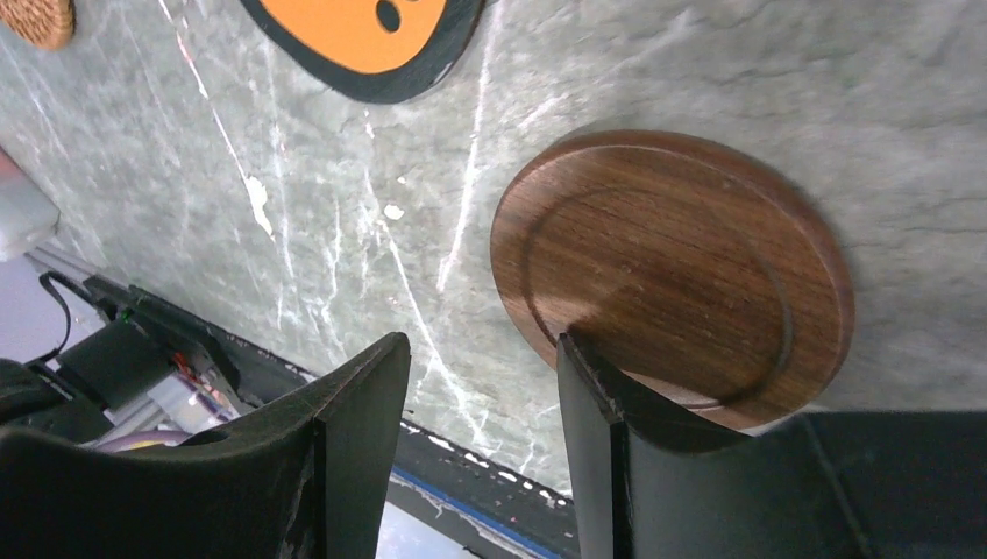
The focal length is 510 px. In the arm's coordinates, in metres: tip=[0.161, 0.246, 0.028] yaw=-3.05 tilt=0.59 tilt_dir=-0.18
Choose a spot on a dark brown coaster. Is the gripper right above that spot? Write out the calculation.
Dark brown coaster: at (666, 250)
Where the gripper would land: (509, 311)
Error right in the picture ≈ 0.042 m
Error up in the picture ≈ 0.040 m
Picture right, in the arm's axes = (cos(yaw), sin(yaw)) = (cos(-3.05), sin(-3.05)) = (-0.996, -0.091)
Picture up, in the arm's axes = (-sin(yaw), cos(yaw)) = (0.091, -0.996)
Move = error right · picture right + error up · picture up = 0.042 · (-0.996, -0.091) + 0.040 · (0.091, -0.996) = (-0.038, -0.044) m
Target = tip + move = (0.161, 0.246) + (-0.038, -0.044) = (0.123, 0.202) m
Length of the move = √((-0.038)² + (-0.044)²) = 0.058 m
Lined up (within 0.02 m)? 0.058 ≥ 0.02, so no
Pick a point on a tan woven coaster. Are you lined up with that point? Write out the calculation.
Tan woven coaster: at (45, 34)
Where the gripper would land: (509, 311)
Error right in the picture ≈ -0.233 m
Error up in the picture ≈ 0.048 m
Picture right, in the arm's axes = (cos(yaw), sin(yaw)) = (cos(-3.05), sin(-3.05)) = (-0.996, -0.091)
Picture up, in the arm's axes = (-sin(yaw), cos(yaw)) = (0.091, -0.996)
Move = error right · picture right + error up · picture up = -0.233 · (-0.996, -0.091) + 0.048 · (0.091, -0.996) = (0.236, -0.027) m
Target = tip + move = (0.161, 0.246) + (0.236, -0.027) = (0.397, 0.219) m
Length of the move = √(0.236² + (-0.027)²) = 0.238 m
Lined up (within 0.02 m)? 0.238 ≥ 0.02, so no
